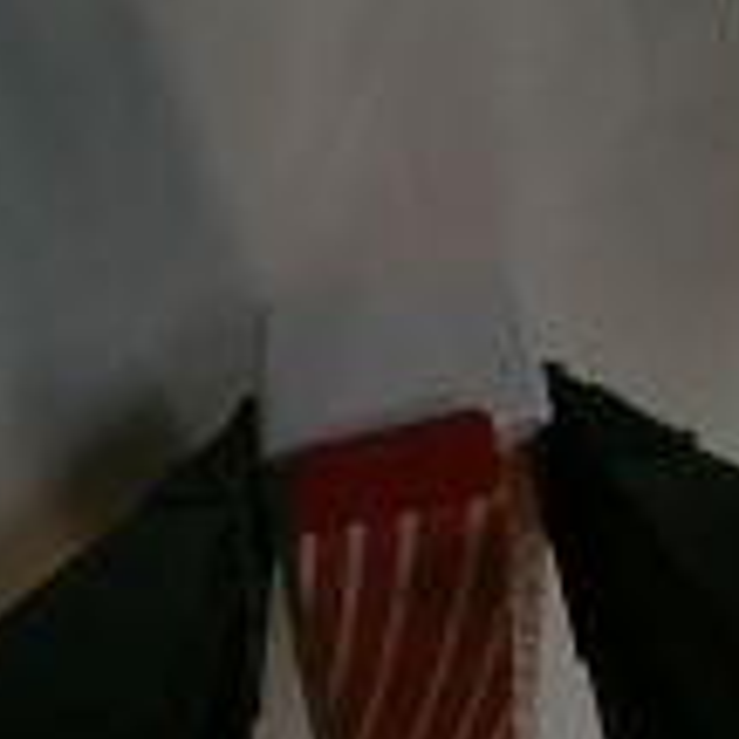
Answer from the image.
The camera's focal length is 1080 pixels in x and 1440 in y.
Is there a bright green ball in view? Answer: No, there is no bright green ball in view.
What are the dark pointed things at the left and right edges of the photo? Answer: The gripper's fingers
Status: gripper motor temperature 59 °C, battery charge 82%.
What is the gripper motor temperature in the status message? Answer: 59 °C
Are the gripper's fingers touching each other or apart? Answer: The fingers are apart, with an object between them.
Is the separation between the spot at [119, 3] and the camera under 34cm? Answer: Yep
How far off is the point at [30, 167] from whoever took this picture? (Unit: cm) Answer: 14.9cm
